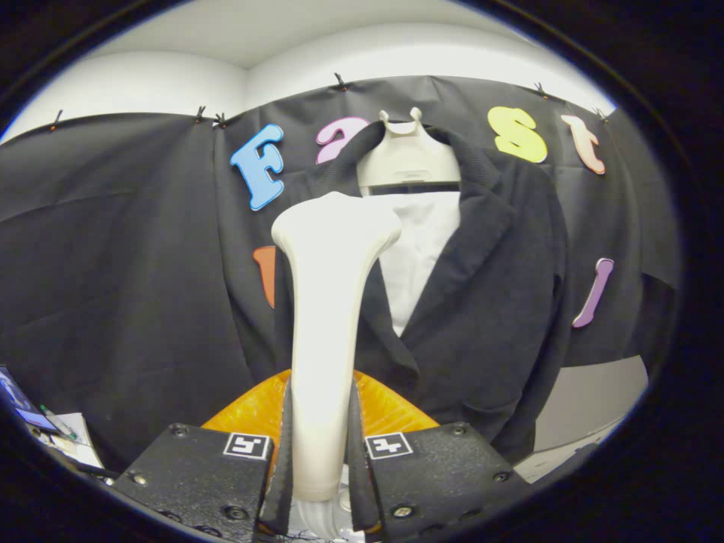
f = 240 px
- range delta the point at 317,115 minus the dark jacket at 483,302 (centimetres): 45.1
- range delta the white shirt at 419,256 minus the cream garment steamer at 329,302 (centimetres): 15.6
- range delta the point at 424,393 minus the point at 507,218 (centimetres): 4.5
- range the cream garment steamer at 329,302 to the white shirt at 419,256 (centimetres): 18.2
